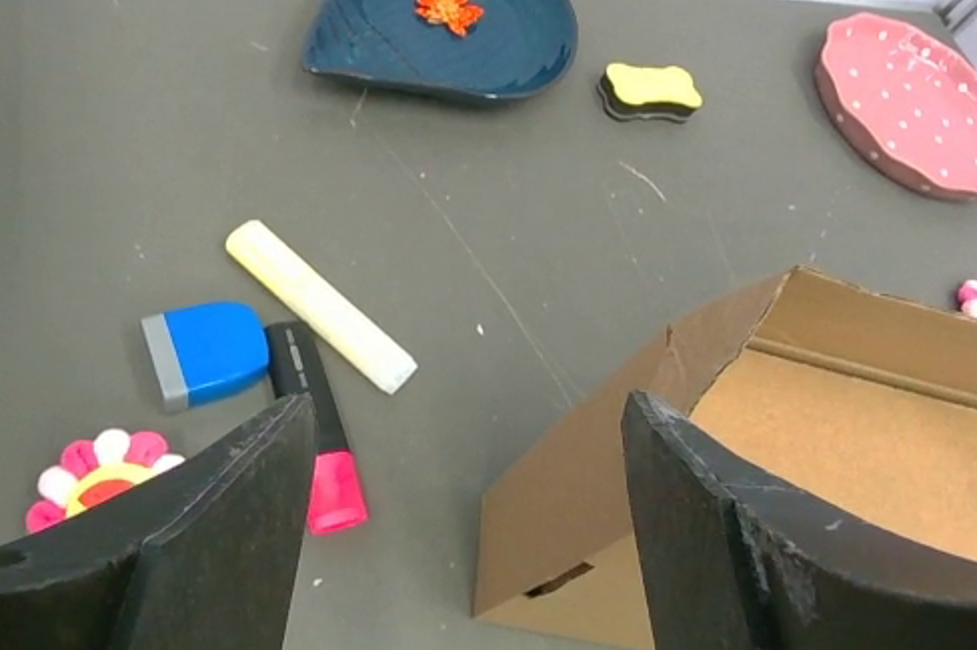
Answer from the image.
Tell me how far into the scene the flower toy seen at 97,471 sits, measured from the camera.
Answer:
around 321 mm
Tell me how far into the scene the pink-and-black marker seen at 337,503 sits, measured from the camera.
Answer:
around 350 mm
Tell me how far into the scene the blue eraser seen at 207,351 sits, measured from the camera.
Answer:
around 360 mm
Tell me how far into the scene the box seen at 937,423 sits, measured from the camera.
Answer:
around 251 mm
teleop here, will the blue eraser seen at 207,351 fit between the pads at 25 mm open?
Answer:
no
